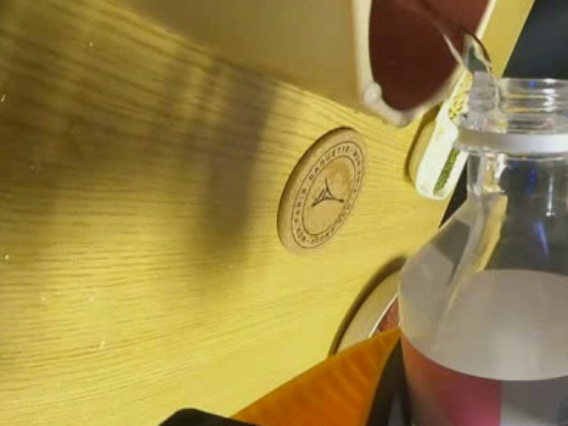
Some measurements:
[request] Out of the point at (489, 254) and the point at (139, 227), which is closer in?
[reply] point at (489, 254)
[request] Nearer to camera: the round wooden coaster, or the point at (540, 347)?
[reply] point at (540, 347)
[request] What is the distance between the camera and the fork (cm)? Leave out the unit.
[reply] Not found
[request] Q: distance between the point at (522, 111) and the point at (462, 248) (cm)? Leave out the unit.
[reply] 3.9
